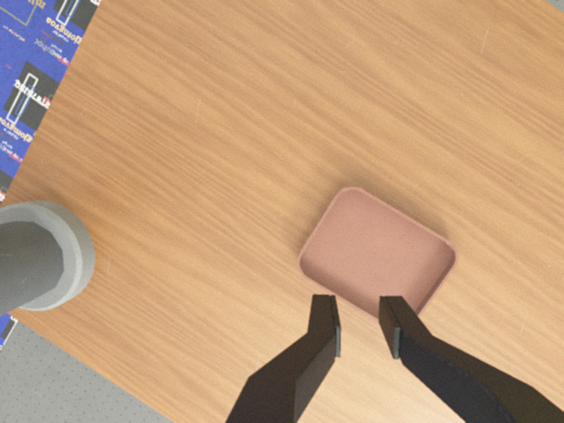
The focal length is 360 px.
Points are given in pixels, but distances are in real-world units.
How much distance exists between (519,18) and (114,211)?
1.096ft

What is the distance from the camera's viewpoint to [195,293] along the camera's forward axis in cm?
30.3

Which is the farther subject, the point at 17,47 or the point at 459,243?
the point at 17,47

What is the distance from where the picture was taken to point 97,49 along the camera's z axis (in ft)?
0.92

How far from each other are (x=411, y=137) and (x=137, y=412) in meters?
0.33

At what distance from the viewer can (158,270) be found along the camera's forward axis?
0.993 ft

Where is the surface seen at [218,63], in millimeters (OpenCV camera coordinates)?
(-48, -112, 274)

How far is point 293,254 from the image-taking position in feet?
0.95

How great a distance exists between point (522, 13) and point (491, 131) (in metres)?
0.08

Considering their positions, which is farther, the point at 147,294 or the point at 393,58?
the point at 147,294

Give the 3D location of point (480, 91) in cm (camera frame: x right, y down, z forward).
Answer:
(14.2, -8.6, 25.9)

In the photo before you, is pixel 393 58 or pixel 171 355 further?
pixel 171 355

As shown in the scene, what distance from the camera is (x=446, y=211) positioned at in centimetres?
27.4

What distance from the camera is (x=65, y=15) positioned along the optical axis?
0.95 meters

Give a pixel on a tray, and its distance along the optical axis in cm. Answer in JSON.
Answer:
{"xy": [374, 254], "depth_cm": 28.0}

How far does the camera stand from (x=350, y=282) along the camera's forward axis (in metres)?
0.28

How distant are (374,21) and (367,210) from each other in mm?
136

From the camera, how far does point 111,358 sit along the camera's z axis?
0.32 metres
